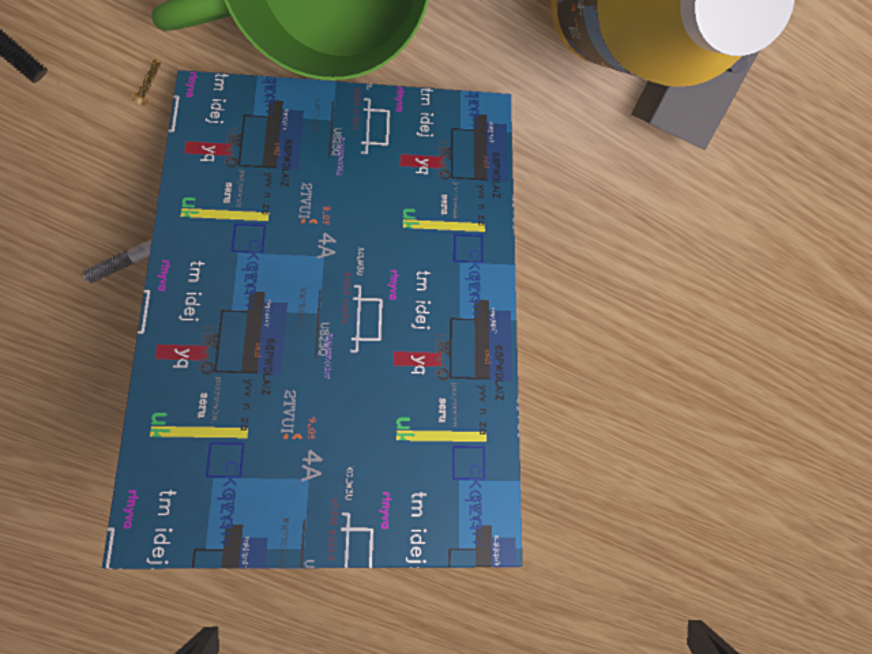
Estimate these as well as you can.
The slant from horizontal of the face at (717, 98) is 0 degrees.
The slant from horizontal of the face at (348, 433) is 42 degrees.
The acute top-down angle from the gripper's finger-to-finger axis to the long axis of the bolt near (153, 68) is 58 degrees.
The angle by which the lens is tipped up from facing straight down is 23 degrees.
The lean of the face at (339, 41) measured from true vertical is 90 degrees.
